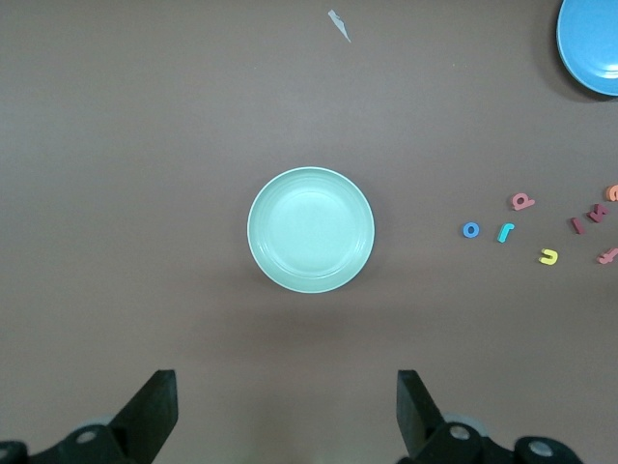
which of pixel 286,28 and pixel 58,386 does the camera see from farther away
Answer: Pixel 58,386
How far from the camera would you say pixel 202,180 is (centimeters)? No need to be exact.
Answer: 60 cm
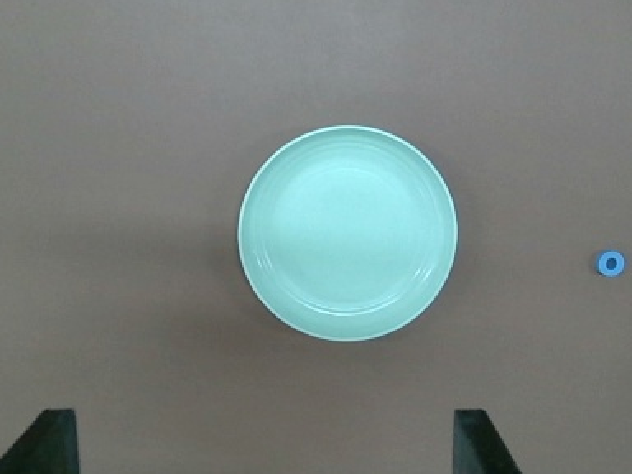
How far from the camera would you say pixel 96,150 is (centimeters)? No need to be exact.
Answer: 58 cm
